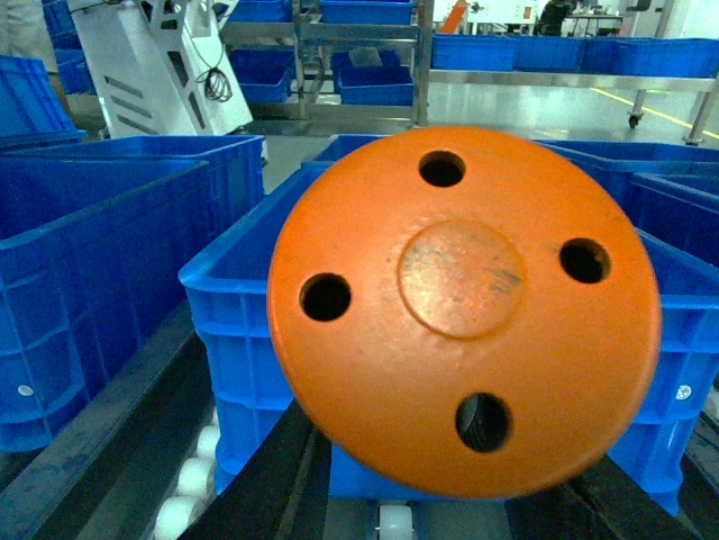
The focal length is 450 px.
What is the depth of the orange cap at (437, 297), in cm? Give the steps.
Physical size ≈ 6.3 cm
Edges: (286, 222), (642, 400)
Size in pixels = √((642 - 286)² + (400 - 222)²) = 398 px
Depth = focal length · physical size / size in pixels = 450 · 6.3 / 398 = 7.1 cm
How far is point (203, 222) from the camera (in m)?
0.657
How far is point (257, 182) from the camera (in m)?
1.016
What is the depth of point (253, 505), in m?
0.064
